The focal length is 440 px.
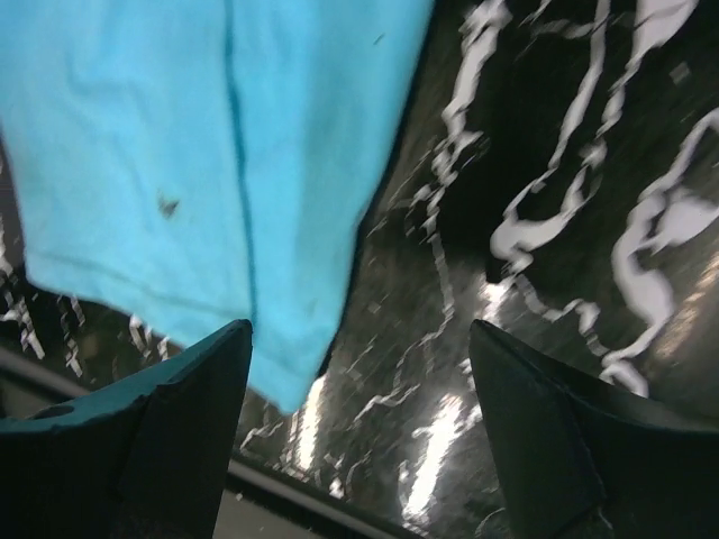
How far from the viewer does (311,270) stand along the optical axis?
187 millimetres

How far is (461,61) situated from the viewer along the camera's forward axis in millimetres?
141

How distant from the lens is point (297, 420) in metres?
0.24

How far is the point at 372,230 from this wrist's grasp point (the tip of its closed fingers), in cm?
4.6

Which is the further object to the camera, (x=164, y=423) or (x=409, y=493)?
(x=409, y=493)

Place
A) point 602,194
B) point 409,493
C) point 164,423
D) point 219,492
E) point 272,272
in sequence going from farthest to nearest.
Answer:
point 409,493 → point 272,272 → point 602,194 → point 219,492 → point 164,423

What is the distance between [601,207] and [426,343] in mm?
86

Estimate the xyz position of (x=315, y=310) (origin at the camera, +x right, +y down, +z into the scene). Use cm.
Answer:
(-2.2, 1.6, 19.6)

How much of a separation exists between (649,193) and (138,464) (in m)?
0.15

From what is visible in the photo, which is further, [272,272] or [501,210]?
[272,272]

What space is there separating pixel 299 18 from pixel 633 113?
0.11 metres

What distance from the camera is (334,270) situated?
0.18 metres

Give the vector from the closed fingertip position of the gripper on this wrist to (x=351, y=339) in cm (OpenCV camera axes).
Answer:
(-0.4, 1.1, 5.3)

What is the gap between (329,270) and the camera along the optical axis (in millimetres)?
184

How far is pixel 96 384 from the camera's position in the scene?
29.3cm

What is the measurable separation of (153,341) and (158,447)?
19.0 centimetres

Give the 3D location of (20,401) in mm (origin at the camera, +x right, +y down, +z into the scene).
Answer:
(-266, 98, 336)

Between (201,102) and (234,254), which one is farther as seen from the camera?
(234,254)

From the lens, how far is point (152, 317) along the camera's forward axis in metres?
0.24

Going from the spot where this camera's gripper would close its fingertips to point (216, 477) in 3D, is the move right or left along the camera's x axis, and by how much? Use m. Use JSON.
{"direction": "left", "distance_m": 0.037}

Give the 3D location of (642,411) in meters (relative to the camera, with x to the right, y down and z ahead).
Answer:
(0.047, 0.023, 0.074)

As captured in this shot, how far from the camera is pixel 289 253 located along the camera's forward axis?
187 millimetres

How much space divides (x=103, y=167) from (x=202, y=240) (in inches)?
2.39

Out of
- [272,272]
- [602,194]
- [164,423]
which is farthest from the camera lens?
[272,272]

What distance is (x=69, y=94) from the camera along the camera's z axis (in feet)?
0.64

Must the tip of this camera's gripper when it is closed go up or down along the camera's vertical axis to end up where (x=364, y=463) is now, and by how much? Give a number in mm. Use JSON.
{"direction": "down", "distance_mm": 81}

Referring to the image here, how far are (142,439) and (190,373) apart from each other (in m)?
0.02
